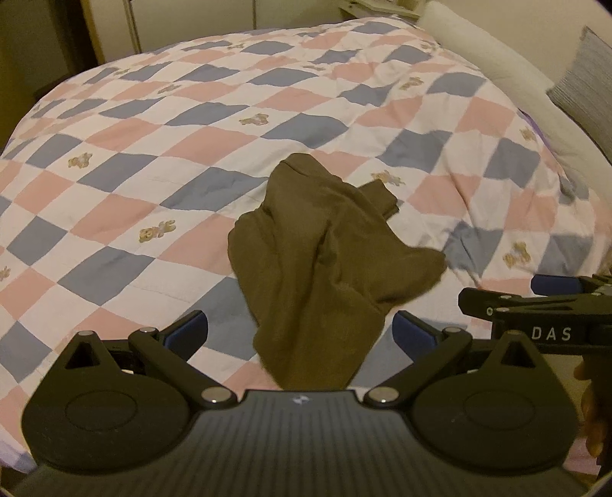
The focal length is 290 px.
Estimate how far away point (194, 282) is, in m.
0.435
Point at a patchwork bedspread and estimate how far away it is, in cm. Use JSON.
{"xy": [130, 173], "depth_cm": 55.7}
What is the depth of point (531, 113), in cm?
69.9
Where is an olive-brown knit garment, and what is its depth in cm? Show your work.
Pixel: (319, 264)
Opposite edges: (248, 212), (381, 328)
Size in pixels = √((381 - 248)² + (328 - 212)²) = 176 px
Real size ≈ 27.3 cm
Depth = focal length · real size / size in pixels = 290 · 27.3 / 176 = 45.0 cm
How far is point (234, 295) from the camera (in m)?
0.427
